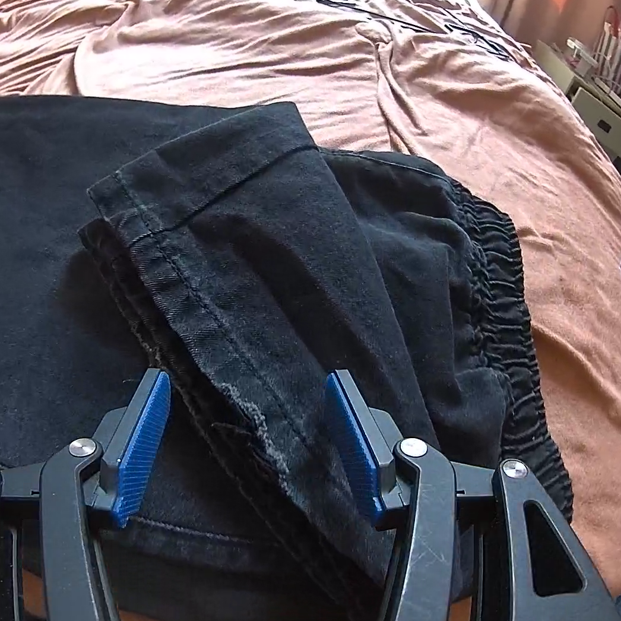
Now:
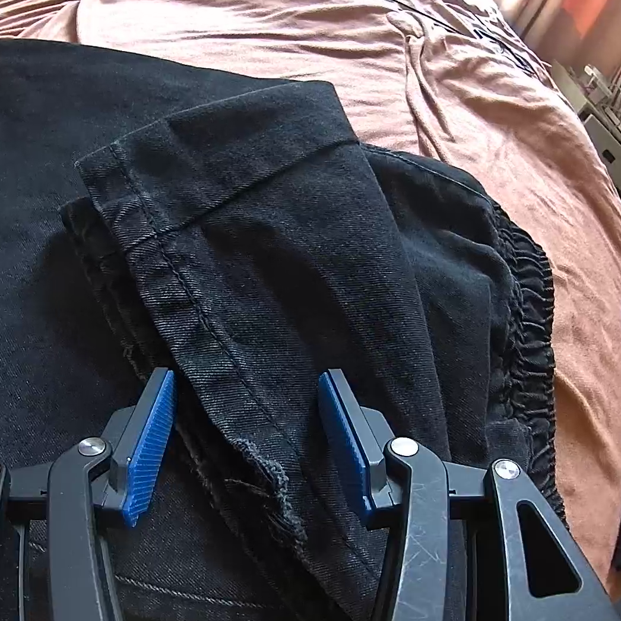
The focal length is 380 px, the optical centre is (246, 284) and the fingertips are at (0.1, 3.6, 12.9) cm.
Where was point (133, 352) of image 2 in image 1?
[138, 326]
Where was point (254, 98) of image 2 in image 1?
[224, 124]
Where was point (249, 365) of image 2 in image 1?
[232, 326]
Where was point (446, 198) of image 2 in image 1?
[405, 184]
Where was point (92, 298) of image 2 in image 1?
[109, 295]
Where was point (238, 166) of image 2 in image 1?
[214, 177]
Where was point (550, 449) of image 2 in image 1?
[536, 397]
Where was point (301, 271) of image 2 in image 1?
[272, 248]
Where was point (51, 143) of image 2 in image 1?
[66, 182]
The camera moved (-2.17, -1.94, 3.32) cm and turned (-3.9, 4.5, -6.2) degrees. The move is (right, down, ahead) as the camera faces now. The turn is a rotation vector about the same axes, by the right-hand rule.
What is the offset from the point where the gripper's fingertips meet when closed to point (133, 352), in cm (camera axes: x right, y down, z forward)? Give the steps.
Match in image 1: (138, 326)
Lens distortion: small
Without the rotation = (138, 326) rotated by (3.9, -4.5, 6.2) degrees = (103, 287)
Parallax in y = 287 - 352 = -65 px
Pixels from centre = 287 - 284 = 3 px
Depth = (focal length * move down - pixels from centre * move ahead) / parallax = (380 * (-1.94) - 3 * 3.32) / (-65) = (-737.2 - 9.96) / (-65) = -747.16 / (-65) = 11.5 cm
Right of the camera: about -3.6 cm
Down from the camera: about 2.1 cm
From the fingertips = (right, down, depth) - fingertips = (-3.6, 2.1, 11.5) - (0.1, 3.6, 12.9) = (-3.7, -1.5, -1.4) cm
Between the fingers? no
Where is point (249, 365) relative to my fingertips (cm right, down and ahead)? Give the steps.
Match in image 1: (232, 326)
Lens distortion: small
Without the rotation = (232, 326) rotated by (3.9, -4.5, 6.2) degrees = (199, 297)
Parallax in y = 297 - 365 = -68 px
Pixels from centre = 297 - 284 = 13 px
Depth = (focal length * move down - pixels from centre * move ahead) / parallax = (380 * (-1.94) - 13 * 3.32) / (-68) = (-737.2 - 43.16) / (-68) = -780.36 / (-68) = 11.5 cm
Right of the camera = (x - centre x) * depth / focal length = (249 - 246) * 11.5 / 380 = 0.1 cm
Down from the camera = (y - centre y) * depth / focal length = (365 - 284) * 11.5 / 380 = 2.5 cm
From the fingertips = (right, down, depth) - fingertips = (0.1, 2.5, 11.5) - (0.1, 3.6, 12.9) = (0.0, -1.1, -1.4) cm
Between the fingers? maybe
